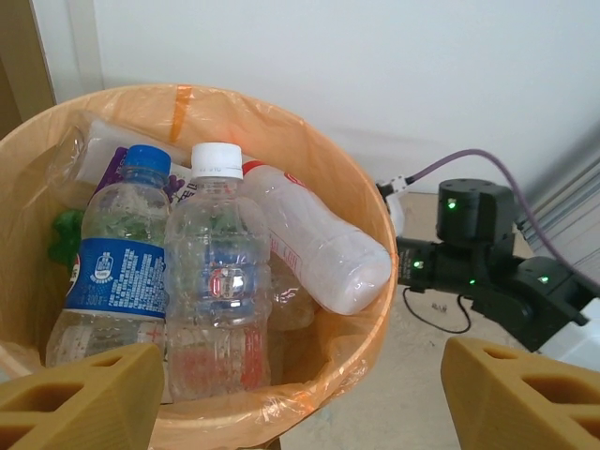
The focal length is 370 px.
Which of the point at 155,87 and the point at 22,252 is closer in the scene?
the point at 22,252

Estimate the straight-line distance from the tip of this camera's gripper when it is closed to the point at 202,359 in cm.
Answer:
11.7

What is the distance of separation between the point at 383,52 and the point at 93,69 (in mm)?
408

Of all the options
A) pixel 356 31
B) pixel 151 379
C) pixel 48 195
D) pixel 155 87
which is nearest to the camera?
pixel 151 379

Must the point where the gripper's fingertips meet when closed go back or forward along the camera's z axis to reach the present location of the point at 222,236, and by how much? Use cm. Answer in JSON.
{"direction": "forward", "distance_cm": 11.0}

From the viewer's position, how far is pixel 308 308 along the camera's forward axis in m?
0.263

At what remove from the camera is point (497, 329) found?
0.633m

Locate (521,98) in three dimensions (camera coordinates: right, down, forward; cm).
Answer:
(40.8, -22.4, 65.5)

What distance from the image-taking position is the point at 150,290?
8.17 inches

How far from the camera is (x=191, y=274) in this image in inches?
7.86

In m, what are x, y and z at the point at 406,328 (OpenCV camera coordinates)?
(0.175, 0.169, 0.580)

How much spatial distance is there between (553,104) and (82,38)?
78.7 centimetres

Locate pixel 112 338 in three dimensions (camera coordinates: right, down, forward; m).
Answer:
(-0.096, 0.061, 0.190)

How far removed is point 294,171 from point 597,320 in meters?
0.288

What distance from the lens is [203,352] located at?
0.635 ft

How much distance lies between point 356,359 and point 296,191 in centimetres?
12.2

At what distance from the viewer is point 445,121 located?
2.193 feet

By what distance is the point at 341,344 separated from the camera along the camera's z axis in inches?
8.58

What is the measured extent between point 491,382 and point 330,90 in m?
0.559

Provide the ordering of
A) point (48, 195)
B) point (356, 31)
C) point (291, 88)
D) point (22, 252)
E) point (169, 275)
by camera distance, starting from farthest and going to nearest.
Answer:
point (291, 88) > point (356, 31) > point (48, 195) > point (22, 252) > point (169, 275)

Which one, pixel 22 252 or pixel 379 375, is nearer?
pixel 22 252

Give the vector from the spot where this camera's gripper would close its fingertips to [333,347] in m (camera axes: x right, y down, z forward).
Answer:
(0.022, 0.042, 0.128)

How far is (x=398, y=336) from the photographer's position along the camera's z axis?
567 mm

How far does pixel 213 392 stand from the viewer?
0.616ft

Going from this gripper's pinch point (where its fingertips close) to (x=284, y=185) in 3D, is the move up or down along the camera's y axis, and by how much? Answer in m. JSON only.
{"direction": "up", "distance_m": 0.062}

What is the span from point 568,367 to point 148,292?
0.193 meters

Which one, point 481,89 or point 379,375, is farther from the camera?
point 481,89
